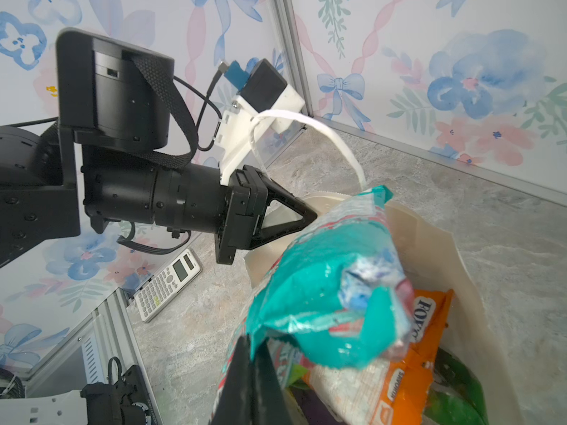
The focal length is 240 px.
Pixel column 73, row 62 nearer to the lens than pixel column 496, row 258? Reply YES or NO.
YES
What's the distance to pixel column 514, row 337 from the camera position?
36.6 centimetres
How much further away from here is pixel column 496, row 71 than pixel column 329, row 403?
23.9 centimetres
What's nearer the camera in this picture, pixel column 539, row 23 or pixel column 98, row 216?
Pixel column 98, row 216
Estimate the true distance between pixel column 73, row 62 and pixel column 496, row 258.
56.2 centimetres
Compute the norm of the vector from pixel column 514, row 337 to pixel column 539, row 23.
38.6 centimetres
